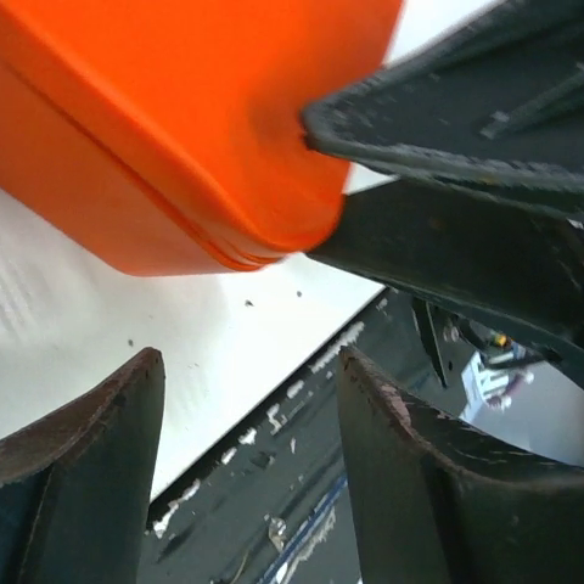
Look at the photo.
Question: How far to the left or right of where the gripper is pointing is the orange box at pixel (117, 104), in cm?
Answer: left by 2.4 cm

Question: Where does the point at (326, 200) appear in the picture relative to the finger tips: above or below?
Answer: above

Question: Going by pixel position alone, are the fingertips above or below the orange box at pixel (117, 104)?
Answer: below

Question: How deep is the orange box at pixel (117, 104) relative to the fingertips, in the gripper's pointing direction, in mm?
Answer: 11 mm

